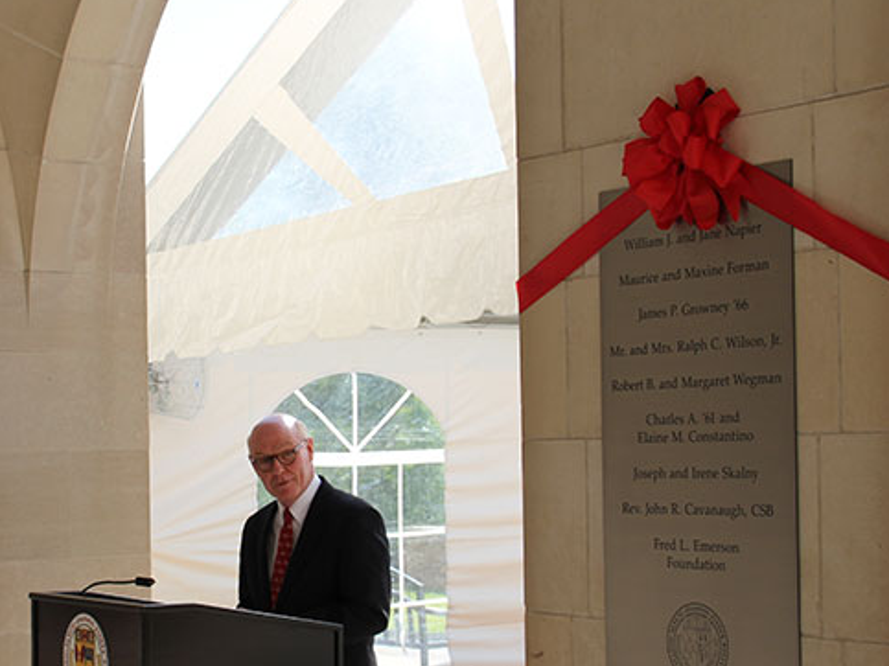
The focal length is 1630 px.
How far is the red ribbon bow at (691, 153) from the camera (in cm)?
286.9
